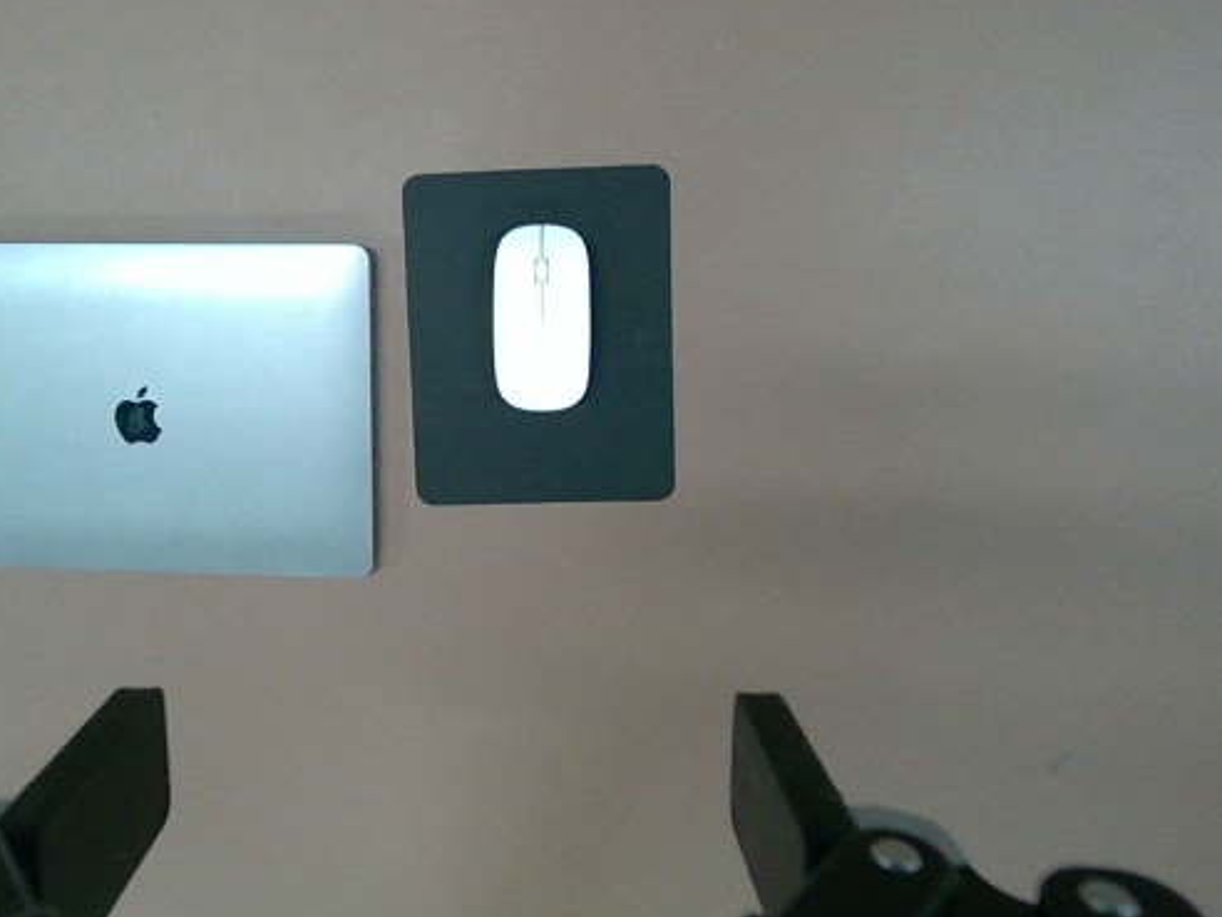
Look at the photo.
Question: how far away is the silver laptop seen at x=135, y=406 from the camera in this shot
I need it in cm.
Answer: Maybe 61.4 centimeters.

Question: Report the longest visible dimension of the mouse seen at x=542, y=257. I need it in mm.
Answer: 113 millimeters.

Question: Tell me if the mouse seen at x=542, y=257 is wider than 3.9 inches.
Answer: No.

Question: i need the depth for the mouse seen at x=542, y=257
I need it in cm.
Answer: 58.0 centimeters.

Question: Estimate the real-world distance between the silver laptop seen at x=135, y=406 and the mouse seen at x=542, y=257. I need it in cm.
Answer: ~27.7 centimeters

